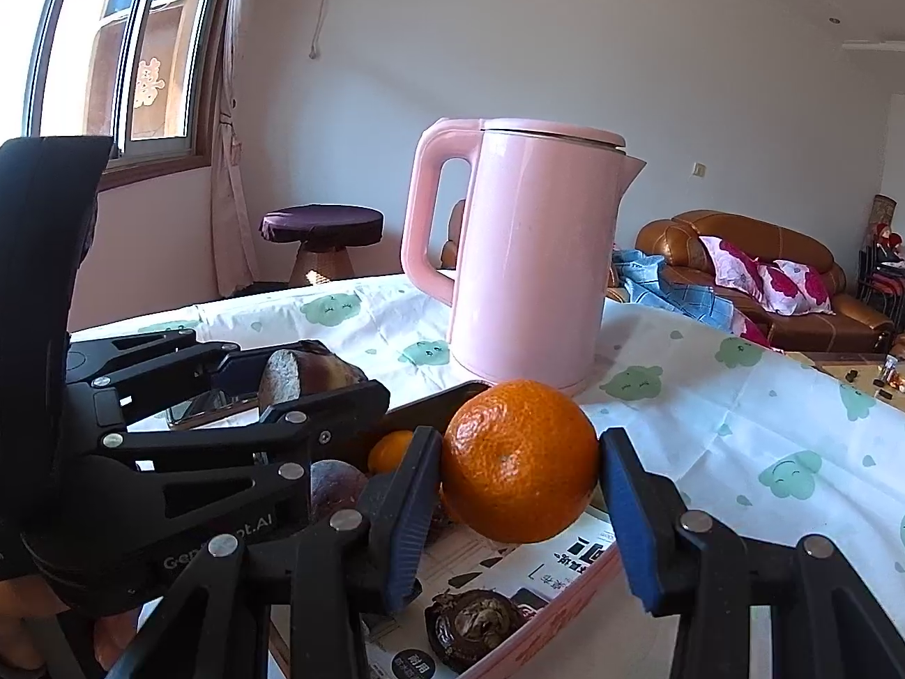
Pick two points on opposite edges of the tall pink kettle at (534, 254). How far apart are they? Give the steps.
True span ≈ 18.4 cm
Opposite edges: (403, 231), (608, 267)
Apparent span = √((608 − 403)² + (267 − 231)²) = 208 px
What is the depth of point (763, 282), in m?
2.263
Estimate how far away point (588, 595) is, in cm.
17.1
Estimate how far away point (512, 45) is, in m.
2.066
